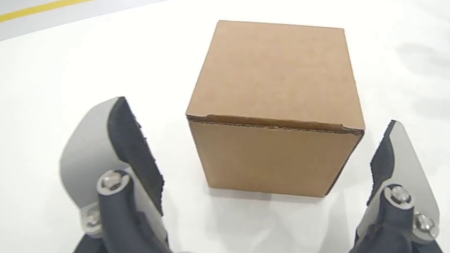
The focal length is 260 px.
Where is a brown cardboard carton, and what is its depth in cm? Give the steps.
Position in the image: (274, 116)
Endpoints: (190, 102), (361, 115)
Apparent size = √((361 − 190)² + (115 − 102)²) = 171 px
Physical size ≈ 7.9 cm
Depth = focal length × physical size / apparent size = 260 × 7.9 / 171 = 12.0 cm
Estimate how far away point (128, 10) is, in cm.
32.3
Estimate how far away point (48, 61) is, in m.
0.261
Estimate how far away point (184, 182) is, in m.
0.179
